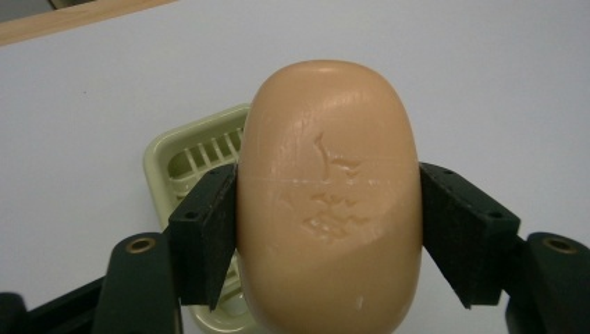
Is it more than 400 mm from the camera to the pale green soap dish at [182, 162]? (Y/N)
N.

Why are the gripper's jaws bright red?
They aren't red; they're black.

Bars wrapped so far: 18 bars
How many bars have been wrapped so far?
So far, 18 bars have been wrapped.

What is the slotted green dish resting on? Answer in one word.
Table

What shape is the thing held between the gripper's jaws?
A rounded oval

How far is the soap bar at [329, 194] from me, looking through this camera, in millimeters? A rough figure will do. Leave out the unit.
74

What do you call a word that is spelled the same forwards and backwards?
A word that reads the same in both directions is called a palindrome.

depth from camera for the spot at [209, 280]
Use millimeters. A rough figure will do. Leave out the unit.
68

